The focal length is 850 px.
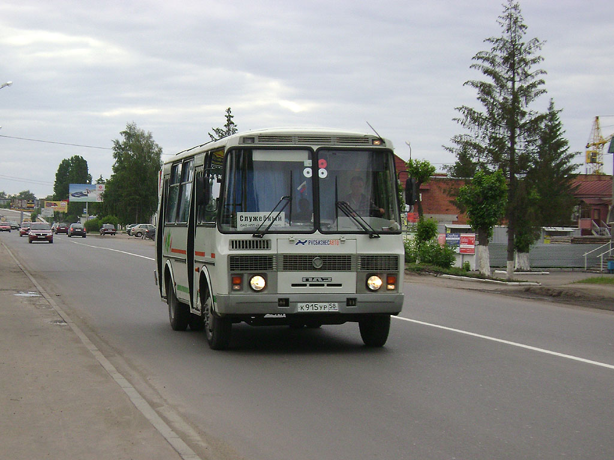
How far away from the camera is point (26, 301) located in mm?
17297

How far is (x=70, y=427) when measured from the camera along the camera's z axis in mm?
6336

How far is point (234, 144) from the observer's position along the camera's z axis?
10.3 m

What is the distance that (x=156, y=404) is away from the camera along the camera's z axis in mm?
7539

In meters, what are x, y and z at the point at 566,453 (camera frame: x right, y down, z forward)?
(1.78, 1.53, 5.82)

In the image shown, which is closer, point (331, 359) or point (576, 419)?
point (576, 419)

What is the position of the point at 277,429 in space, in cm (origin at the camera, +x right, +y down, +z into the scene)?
(-23, 155, 661)

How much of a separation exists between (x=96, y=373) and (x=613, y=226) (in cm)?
3995

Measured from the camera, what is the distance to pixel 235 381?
28.8ft

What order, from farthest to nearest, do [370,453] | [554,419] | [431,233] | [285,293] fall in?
[431,233]
[285,293]
[554,419]
[370,453]

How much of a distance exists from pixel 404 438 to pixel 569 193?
190ft

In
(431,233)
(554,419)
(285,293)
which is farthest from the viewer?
(431,233)

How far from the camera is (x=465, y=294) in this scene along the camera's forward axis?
22.6 m

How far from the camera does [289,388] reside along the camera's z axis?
833 centimetres

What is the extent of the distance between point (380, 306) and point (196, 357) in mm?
2353

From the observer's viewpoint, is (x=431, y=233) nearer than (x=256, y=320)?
No

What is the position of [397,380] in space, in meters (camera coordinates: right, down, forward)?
(0.92, 1.54, 8.73)

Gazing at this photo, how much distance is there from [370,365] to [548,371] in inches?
77.4

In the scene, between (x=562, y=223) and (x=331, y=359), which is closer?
(x=331, y=359)

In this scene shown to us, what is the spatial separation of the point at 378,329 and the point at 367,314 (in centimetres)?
54

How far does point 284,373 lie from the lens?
923 centimetres

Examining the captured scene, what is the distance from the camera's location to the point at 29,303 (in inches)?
661

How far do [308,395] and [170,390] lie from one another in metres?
1.40
